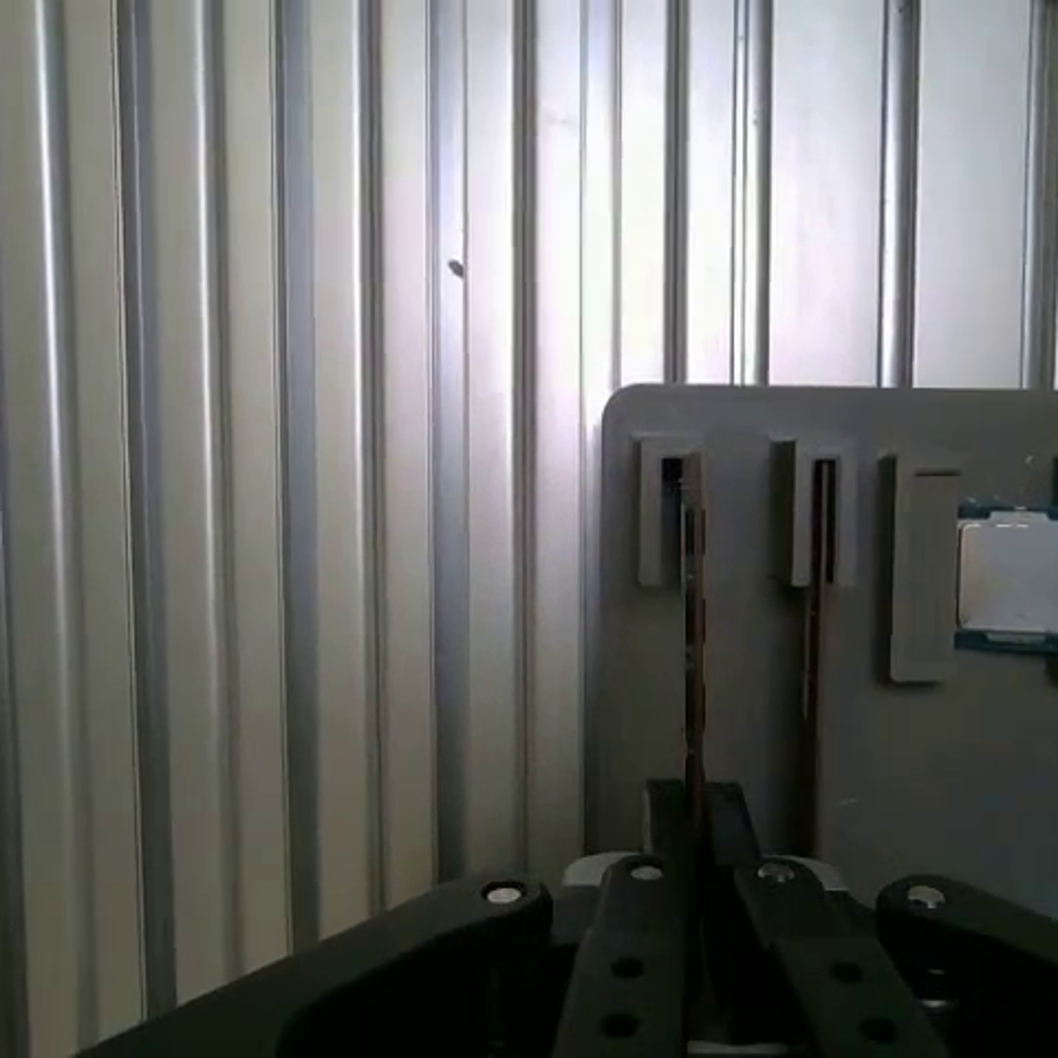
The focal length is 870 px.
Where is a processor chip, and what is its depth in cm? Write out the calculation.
Pixel: (1021, 556)
Edges: (1024, 651), (1027, 510)
Span in the image = √((1027 − 1024)² + (651 − 510)²) = 141 px
Physical span ≈ 3.6 cm
Distance from the camera = focal length × physical span ÷ span in the image = 870 × 3.6 ÷ 141 = 22.2 cm
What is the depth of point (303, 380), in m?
0.228
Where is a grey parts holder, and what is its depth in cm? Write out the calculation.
Pixel: (1021, 776)
Edges: (878, 890), (975, 392)
Span in the image = √((975 − 878)² + (890 − 392)²) = 507 px
Physical span ≈ 13.4 cm
Distance from the camera = focal length × physical span ÷ span in the image = 870 × 13.4 ÷ 507 = 23.0 cm
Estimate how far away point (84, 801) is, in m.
0.232
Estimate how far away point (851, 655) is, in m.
0.228
